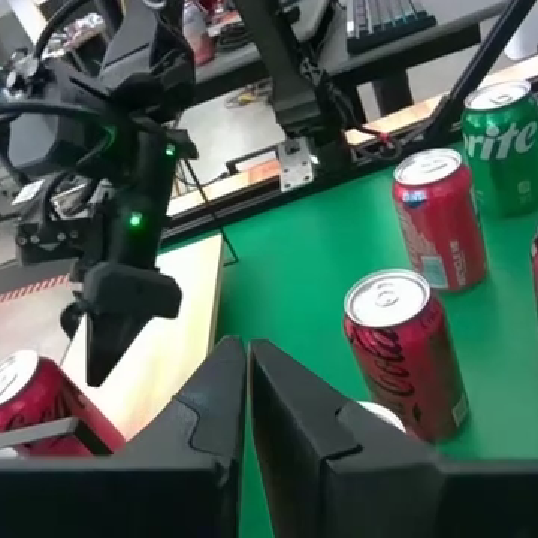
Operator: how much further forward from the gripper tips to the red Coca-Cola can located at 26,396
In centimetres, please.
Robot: 14.3
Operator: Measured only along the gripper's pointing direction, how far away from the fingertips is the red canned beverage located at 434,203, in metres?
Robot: 0.299
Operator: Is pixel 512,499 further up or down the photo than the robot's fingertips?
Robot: down
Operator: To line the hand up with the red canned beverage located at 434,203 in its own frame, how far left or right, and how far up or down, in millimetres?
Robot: 181 right, 27 down
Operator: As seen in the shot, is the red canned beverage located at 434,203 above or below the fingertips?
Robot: above
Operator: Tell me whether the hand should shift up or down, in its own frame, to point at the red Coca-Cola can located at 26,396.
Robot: down
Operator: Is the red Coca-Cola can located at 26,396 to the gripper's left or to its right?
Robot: left
